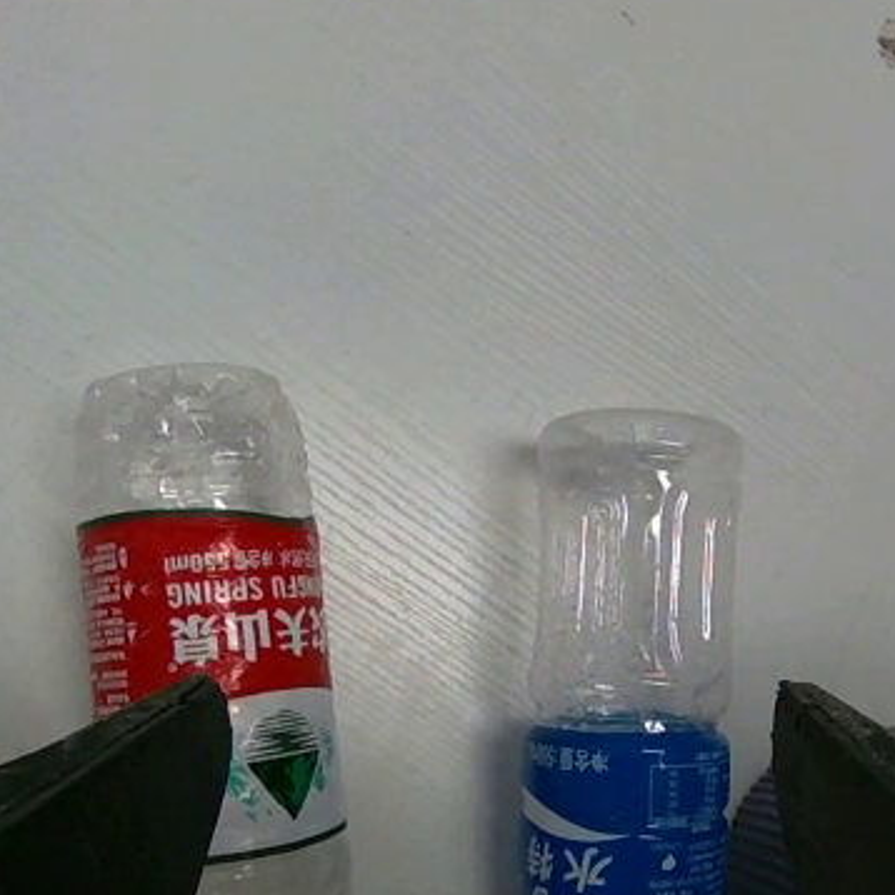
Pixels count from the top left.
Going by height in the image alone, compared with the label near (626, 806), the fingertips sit higher.
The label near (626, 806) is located 0.133 m from the end effector's fingertips.
